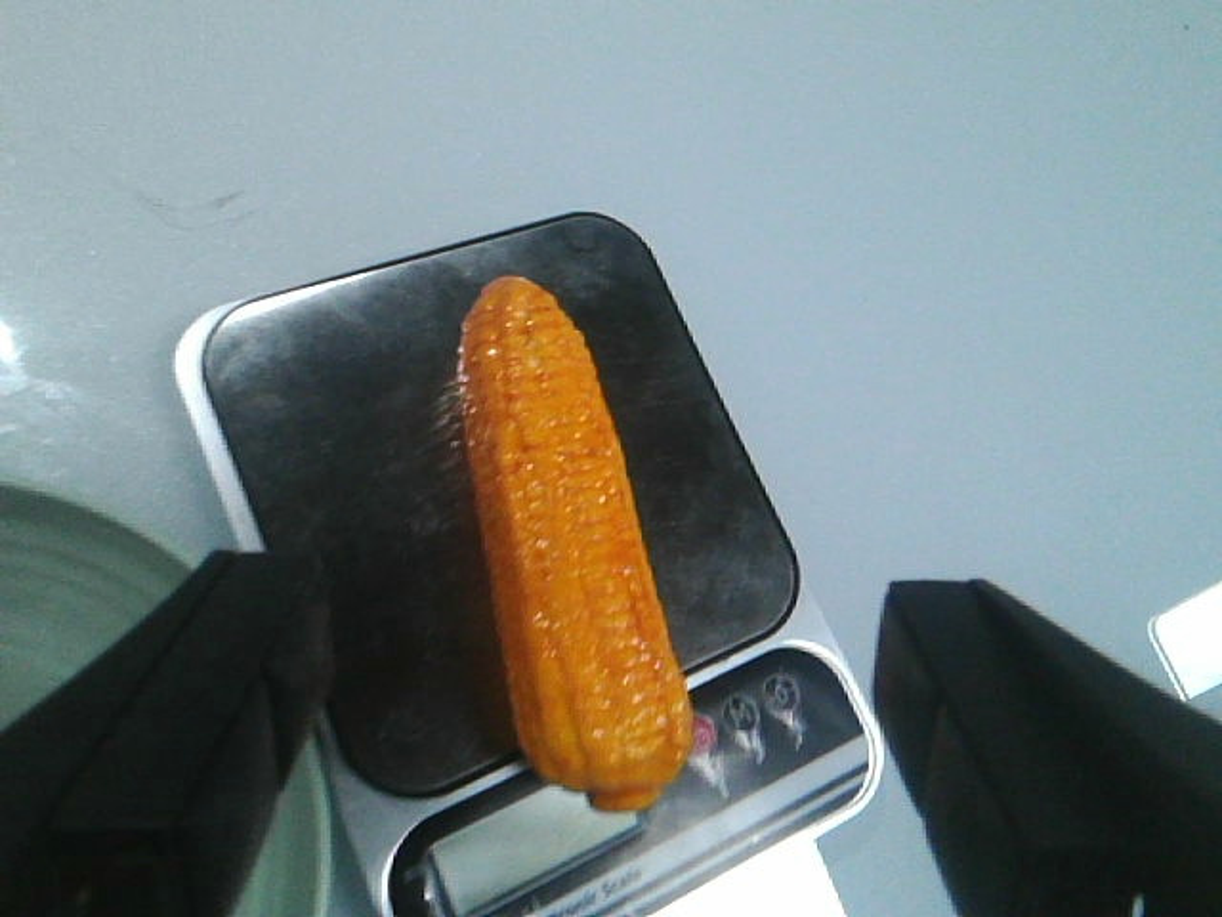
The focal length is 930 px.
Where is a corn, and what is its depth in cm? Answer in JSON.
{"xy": [600, 702], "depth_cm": 20.2}
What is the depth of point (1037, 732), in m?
0.08
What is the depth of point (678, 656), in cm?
25.2
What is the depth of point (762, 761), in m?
0.26
